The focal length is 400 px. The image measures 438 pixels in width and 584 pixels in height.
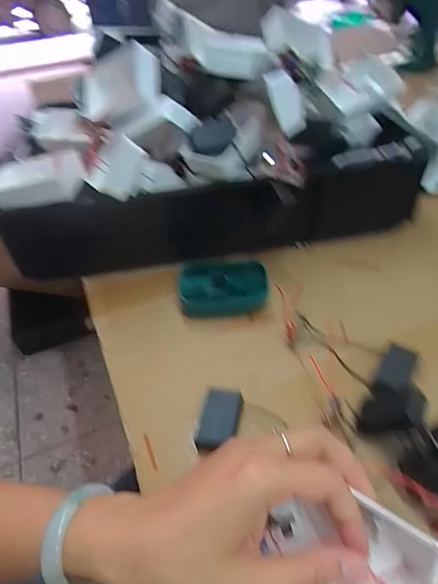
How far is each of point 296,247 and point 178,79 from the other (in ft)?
0.808

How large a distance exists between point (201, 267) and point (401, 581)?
1.067 feet

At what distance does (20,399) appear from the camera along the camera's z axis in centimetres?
126.6

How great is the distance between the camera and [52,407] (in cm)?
122.6

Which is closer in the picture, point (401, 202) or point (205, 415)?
point (205, 415)

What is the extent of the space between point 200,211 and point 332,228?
17.1 cm

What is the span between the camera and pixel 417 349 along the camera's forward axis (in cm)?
35.5

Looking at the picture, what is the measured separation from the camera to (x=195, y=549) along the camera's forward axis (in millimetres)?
194

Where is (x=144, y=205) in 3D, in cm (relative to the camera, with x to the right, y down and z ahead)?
(-7.7, -8.9, 41.3)

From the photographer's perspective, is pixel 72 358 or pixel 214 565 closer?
pixel 214 565

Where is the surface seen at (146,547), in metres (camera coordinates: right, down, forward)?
(-0.036, 0.128, 0.201)

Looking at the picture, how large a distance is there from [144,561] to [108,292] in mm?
291

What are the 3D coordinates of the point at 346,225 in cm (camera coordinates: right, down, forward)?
(15.7, -8.3, 49.6)

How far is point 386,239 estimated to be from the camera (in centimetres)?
48.9

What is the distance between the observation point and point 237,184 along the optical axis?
424mm

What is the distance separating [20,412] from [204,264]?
1.060m

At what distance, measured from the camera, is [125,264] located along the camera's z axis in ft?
1.554

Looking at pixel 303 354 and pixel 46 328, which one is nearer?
pixel 303 354

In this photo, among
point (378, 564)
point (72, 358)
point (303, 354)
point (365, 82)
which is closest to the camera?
point (378, 564)

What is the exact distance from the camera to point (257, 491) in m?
0.198

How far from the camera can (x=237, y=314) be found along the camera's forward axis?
0.415m

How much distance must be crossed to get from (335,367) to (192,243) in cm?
21.0

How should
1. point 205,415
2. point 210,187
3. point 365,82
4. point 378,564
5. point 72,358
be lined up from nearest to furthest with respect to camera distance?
point 378,564 → point 205,415 → point 210,187 → point 365,82 → point 72,358
